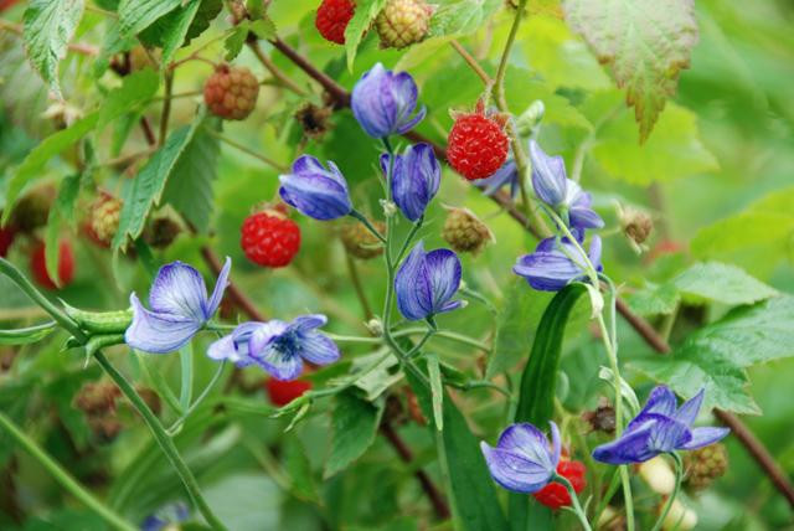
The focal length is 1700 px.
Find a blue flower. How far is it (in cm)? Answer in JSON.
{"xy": [660, 431], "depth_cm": 36.5}
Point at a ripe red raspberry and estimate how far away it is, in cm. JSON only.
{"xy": [478, 144], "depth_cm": 39.4}
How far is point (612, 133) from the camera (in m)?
0.518
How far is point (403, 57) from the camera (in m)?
0.415
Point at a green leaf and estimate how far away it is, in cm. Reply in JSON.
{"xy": [151, 182], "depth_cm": 44.9}
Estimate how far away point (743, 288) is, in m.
0.456
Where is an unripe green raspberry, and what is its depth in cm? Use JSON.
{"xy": [231, 92], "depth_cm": 44.6}
